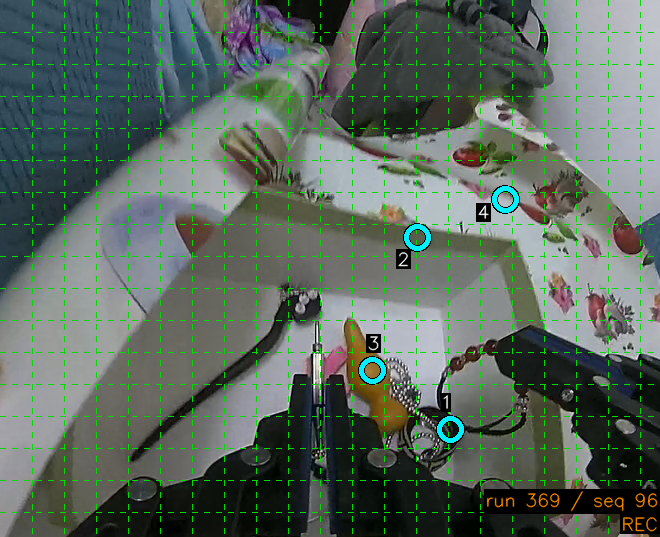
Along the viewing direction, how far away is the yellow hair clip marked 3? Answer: 243 mm
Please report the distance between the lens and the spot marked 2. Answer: 212 mm
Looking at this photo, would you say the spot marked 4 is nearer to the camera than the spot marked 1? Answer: no
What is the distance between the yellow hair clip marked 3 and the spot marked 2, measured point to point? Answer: 96 mm
